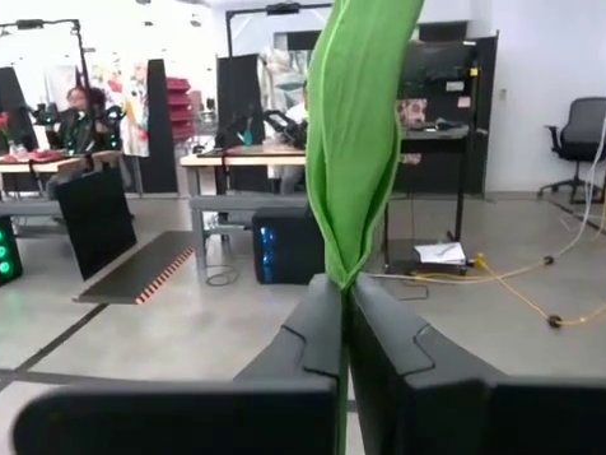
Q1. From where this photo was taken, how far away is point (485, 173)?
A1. Roughly 4736mm.

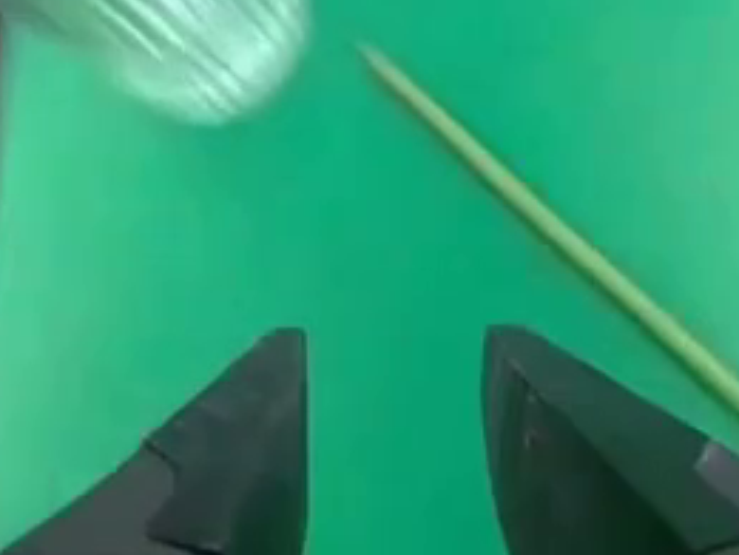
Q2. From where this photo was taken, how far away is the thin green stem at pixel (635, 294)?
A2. Roughly 213mm.

